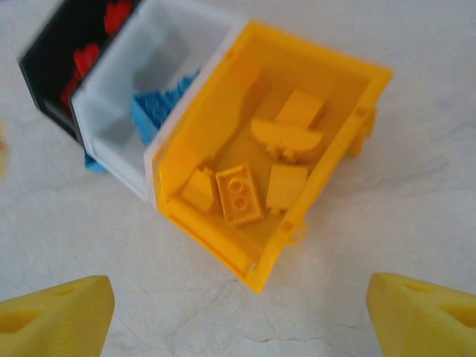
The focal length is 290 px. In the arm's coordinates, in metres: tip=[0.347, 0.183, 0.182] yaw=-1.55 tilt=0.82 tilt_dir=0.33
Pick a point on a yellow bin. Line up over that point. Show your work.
Yellow bin: at (312, 46)
Where the gripper would land: (300, 280)
Error right in the picture: about 0.030 m
Error up in the picture: about 0.163 m
Picture right, in the arm's axes = (cos(yaw), sin(yaw)) = (cos(-1.55), sin(-1.55)) = (0.021, -1.000)
Picture up, in the arm's axes = (-sin(yaw), cos(yaw)) = (1.000, 0.021)
Move = error right * picture right + error up * picture up = 0.030 * (0.021, -1.000) + 0.163 * (1.000, 0.021) = (0.164, -0.027) m
Target = tip + move = (0.347, 0.183) + (0.164, -0.027) = (0.511, 0.156) m
Length of the move = sqrt(0.164^2 + (-0.027)^2) = 0.166 m
Lined up before moving (within 0.02 m)? 0.166 >= 0.02, so no
